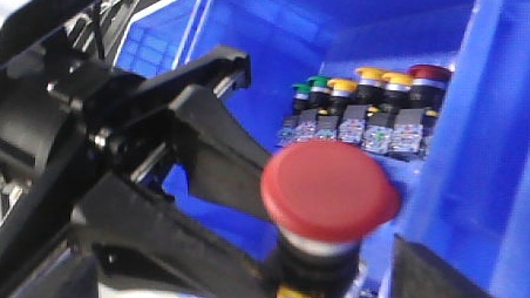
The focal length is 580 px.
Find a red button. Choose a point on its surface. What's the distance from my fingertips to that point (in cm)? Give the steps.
Where the fingertips would meet: at (247, 291), depth ≈ 11.7 cm
Red button: at (327, 192), depth ≈ 17.1 cm
Forward = object depth − fingertip depth = 17.1 − 11.7 = 5.4 cm
Right of the fingertips ≈ 2.5 cm
Down from the fingertips ≈ -1.4 cm
Total distance = √(forward² + right² + down²) = √(5.4² + 2.5² + (-1.4)²) = 6.1 cm
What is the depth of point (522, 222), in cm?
20.4
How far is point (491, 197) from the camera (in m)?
0.249
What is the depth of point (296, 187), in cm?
17.2
